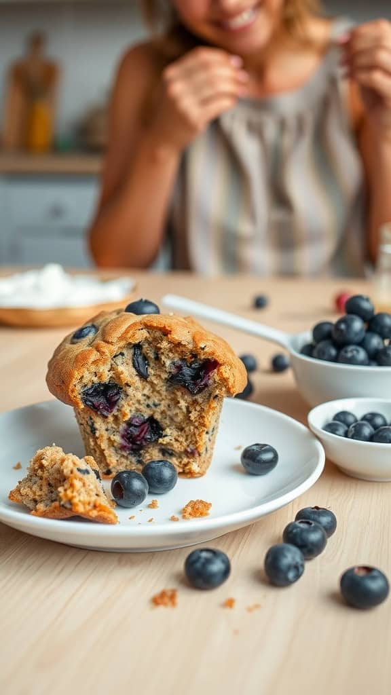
The blueberry muffin at 145,389 width? I need it in cm.

7.2 cm.

Estimate the distance that separates the spoon handle at 227,320 and the blueberry muffin at 145,389. I need it in cm.

9.9 cm.

Which of the blueberry muffin at 145,389 and the spoon handle at 227,320 is at the greater distance from the camera?

The spoon handle.

